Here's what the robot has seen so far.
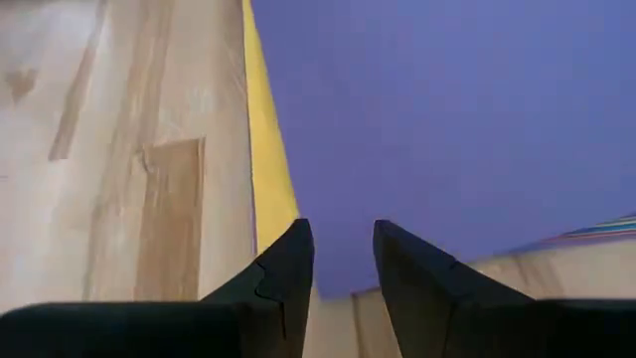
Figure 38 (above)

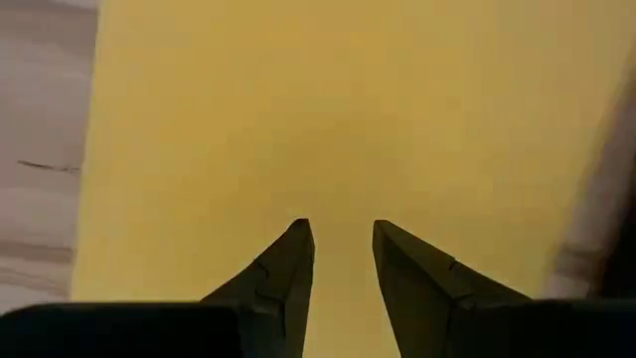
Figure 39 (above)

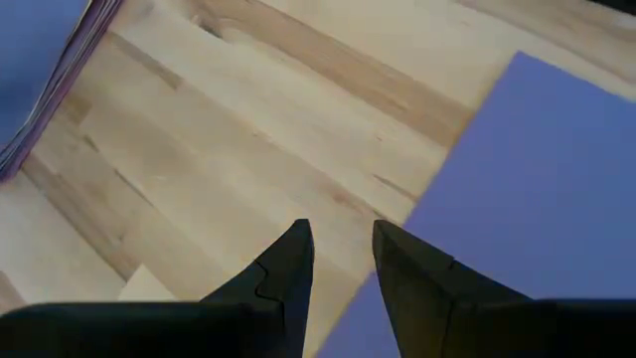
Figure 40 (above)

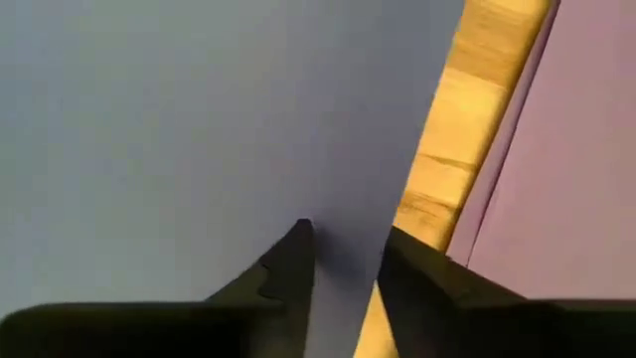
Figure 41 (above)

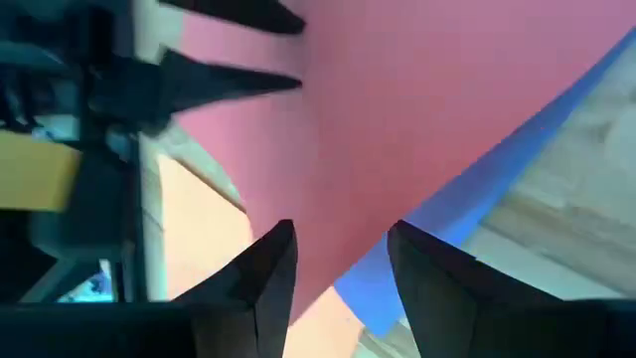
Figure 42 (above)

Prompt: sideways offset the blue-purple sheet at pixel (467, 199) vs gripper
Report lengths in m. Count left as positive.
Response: -0.053

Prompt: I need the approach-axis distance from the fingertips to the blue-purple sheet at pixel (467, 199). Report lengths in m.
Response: 0.029

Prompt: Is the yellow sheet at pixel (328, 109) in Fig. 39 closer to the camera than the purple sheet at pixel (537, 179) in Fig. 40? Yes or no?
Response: Yes.

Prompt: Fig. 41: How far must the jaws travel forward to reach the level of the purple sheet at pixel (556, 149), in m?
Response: 0.047

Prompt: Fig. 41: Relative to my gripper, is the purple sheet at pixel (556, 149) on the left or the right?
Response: right

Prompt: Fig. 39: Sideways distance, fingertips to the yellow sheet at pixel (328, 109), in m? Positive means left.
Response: 0.006

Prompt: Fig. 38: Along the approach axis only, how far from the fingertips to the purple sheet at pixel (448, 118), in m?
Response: 0.058

